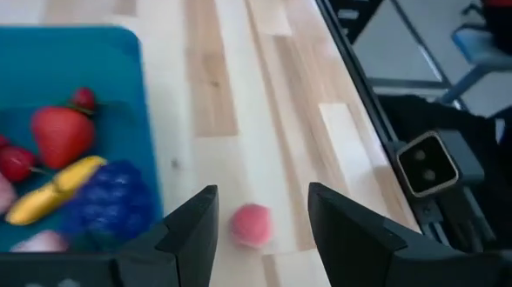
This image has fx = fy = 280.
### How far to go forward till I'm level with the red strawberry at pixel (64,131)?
around 7.7 cm

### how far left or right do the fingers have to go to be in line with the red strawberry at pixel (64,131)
left: 12.2 cm

